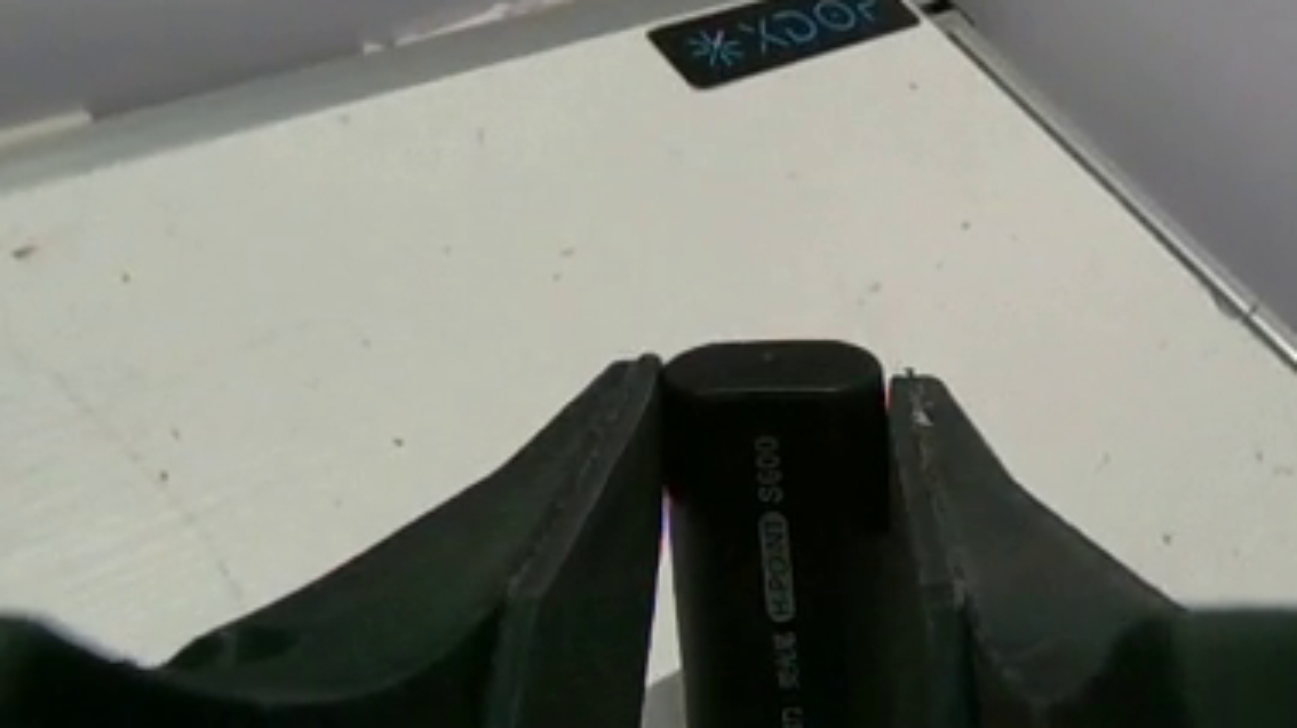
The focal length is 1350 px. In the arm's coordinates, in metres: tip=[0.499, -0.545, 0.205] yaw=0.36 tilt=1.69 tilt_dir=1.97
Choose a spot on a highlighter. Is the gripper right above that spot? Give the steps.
Highlighter: pixel (787, 530)
Spot straight below the gripper: (776, 401)
Offset right in the image ≈ 0.002 m
Offset up in the image ≈ -0.018 m
Image right, in the arm's axes = (cos(yaw), sin(yaw)) = (cos(0.36), sin(0.36)) = (0.936, 0.352)
Image up, in the arm's axes = (-sin(yaw), cos(yaw)) = (-0.352, 0.936)
Move = offset right × image right + offset up × image up = 0.002 × (0.936, 0.352) + (-0.018) × (-0.352, 0.936) = (0.008, -0.016) m
New position = tip + move = (0.499, -0.545) + (0.008, -0.016) = (0.507, -0.561) m
Length of the move = √(0.008² + (-0.016)²) = 0.018 m
Lined up (within 0.02 m)? 0.018 < 0.02, so yes
